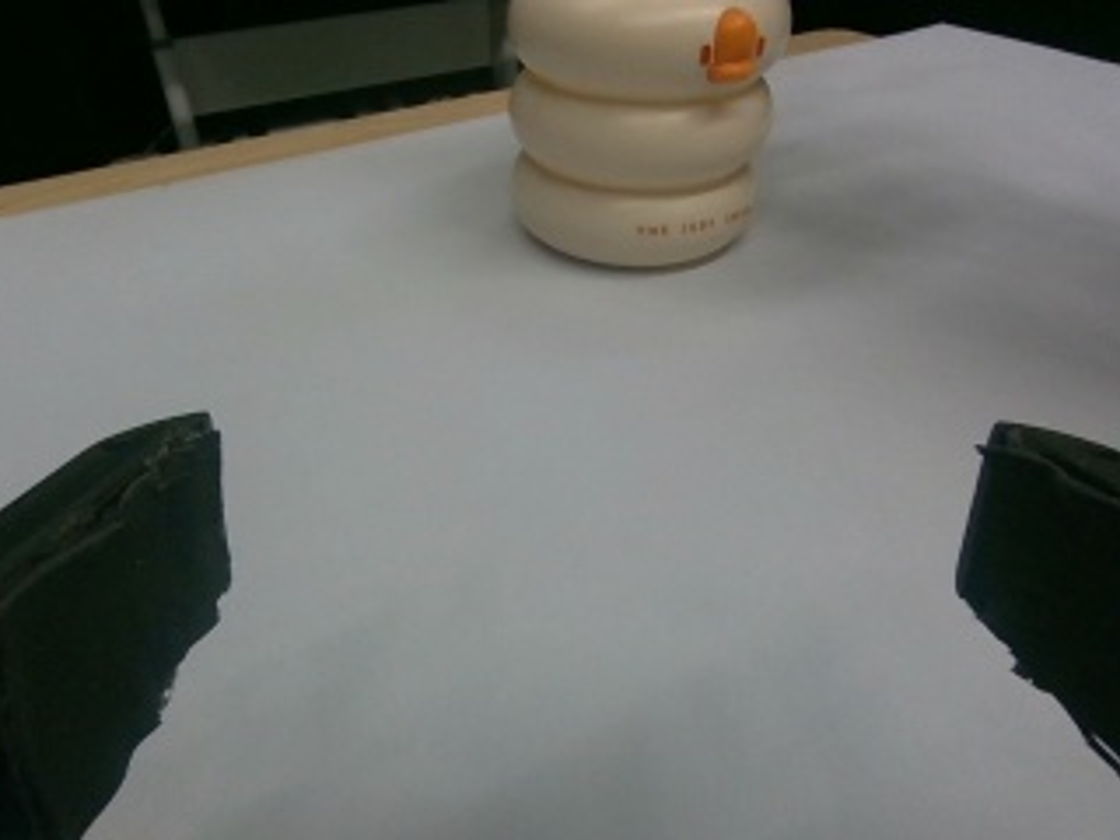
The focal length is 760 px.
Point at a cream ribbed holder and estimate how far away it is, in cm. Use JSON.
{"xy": [642, 103], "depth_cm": 26.2}
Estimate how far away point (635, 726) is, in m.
0.16
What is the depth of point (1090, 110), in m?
0.44
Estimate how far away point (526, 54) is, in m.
0.27
